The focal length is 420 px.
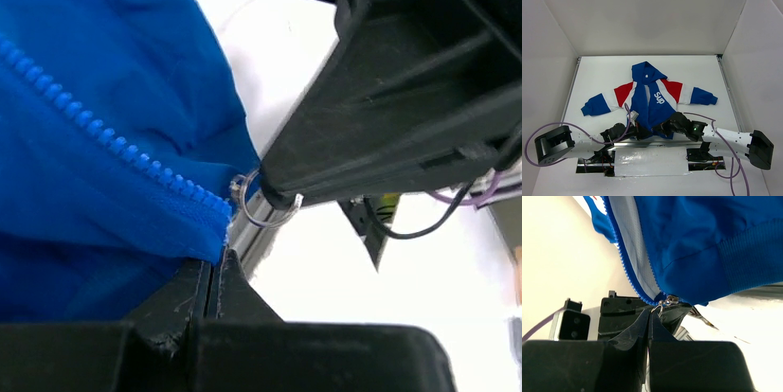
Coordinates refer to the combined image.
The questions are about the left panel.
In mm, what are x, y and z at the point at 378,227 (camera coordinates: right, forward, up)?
(117, 424, -32)

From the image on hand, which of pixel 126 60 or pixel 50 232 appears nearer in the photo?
pixel 50 232

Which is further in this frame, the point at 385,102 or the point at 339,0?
the point at 339,0

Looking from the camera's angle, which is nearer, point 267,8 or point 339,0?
point 339,0

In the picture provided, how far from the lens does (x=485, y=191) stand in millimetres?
679

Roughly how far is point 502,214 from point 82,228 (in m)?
0.831

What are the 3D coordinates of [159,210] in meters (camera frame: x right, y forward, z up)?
(-0.030, 0.121, -0.004)

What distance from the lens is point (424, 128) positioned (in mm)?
125

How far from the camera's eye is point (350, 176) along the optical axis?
0.414ft

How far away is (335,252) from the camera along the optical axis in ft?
1.154

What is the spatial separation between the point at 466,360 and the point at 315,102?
19.36 inches

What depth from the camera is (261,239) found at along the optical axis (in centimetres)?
28.6

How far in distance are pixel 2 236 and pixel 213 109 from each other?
0.145 meters

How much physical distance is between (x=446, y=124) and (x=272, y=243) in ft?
0.601

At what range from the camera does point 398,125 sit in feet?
0.416

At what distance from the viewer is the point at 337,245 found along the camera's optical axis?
0.358 meters

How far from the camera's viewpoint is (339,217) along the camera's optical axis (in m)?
0.372

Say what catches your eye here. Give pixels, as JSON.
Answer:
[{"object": "chunky blue plastic zipper teeth", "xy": [74, 117]}]
